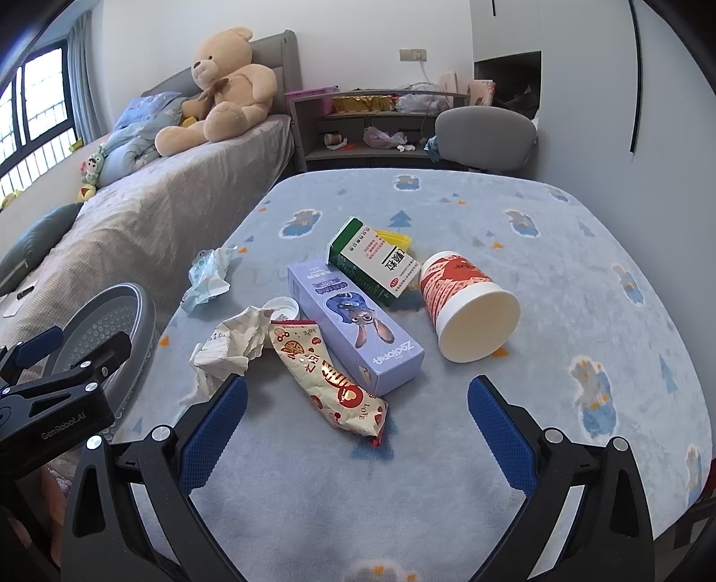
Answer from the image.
[request] From the camera's point of view, which is nearer: the surface at <541, 230> or the light blue wipes packet at <206, 280>?
[reply] light blue wipes packet at <206, 280>
[request] From the camera's point of view, which is nearer: the surface at <308, 140> or the surface at <593, 312>?
[reply] surface at <593, 312>
[request] From the camera's point of view, which is nearer: the worktop at <559, 277> or the surface at <244, 333>?
[reply] surface at <244, 333>
[request] From the camera's point of view, which is nearer: the surface at <389, 283> or the surface at <332, 96>?
[reply] surface at <389, 283>
